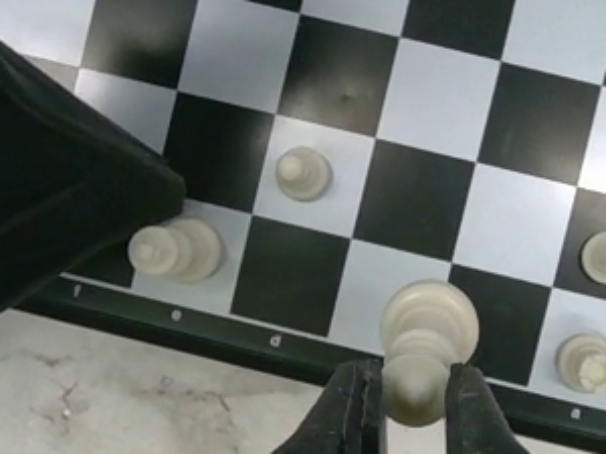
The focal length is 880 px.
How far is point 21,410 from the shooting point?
0.308m

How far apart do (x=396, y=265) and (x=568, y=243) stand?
0.174ft

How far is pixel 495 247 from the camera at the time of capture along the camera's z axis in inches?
10.35

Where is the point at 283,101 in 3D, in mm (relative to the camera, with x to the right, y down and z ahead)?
(-5, -38, 276)

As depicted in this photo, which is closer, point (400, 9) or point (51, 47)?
point (400, 9)

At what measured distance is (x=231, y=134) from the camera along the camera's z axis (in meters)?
0.279

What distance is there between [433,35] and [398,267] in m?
0.072

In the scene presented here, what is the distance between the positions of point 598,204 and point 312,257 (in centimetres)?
8.9

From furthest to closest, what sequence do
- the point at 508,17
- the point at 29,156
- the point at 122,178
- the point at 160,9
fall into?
the point at 160,9, the point at 508,17, the point at 122,178, the point at 29,156

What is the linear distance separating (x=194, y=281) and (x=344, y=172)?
0.185 ft

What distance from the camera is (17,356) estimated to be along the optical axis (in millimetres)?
308

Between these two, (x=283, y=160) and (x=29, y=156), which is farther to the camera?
(x=283, y=160)

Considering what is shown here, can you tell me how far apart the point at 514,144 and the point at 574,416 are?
3.37 inches

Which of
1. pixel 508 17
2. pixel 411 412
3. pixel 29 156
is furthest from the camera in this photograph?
pixel 508 17

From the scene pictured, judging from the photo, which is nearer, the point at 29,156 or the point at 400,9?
the point at 29,156

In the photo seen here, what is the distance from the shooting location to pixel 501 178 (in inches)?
10.36

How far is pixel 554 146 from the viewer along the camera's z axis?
0.260m

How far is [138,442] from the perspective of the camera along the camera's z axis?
11.81 inches

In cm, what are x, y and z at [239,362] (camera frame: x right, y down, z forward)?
(-1.9, 4.2, 27.8)

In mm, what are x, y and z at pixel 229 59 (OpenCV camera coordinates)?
(-21, -51, 280)

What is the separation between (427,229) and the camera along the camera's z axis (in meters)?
0.267

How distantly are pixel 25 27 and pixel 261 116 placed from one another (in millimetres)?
79

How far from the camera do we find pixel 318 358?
272 mm
